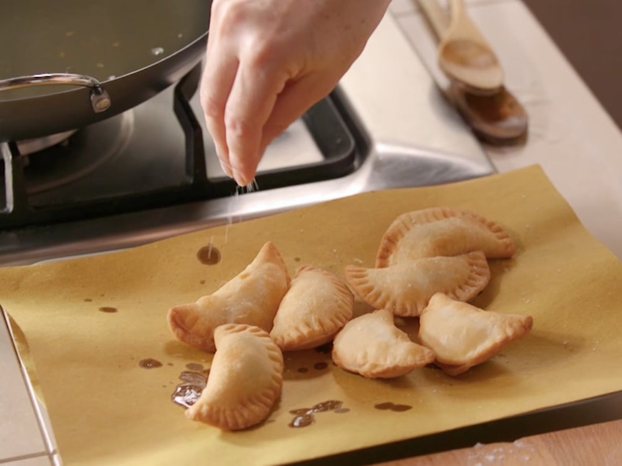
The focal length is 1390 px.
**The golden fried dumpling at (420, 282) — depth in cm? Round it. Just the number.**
89

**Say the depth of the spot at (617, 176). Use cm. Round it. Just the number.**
104

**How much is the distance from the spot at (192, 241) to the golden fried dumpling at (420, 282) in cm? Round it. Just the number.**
16

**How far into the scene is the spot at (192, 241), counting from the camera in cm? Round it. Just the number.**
94

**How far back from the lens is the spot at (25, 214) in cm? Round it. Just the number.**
95

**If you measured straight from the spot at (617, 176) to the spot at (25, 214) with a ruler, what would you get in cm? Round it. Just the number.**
43

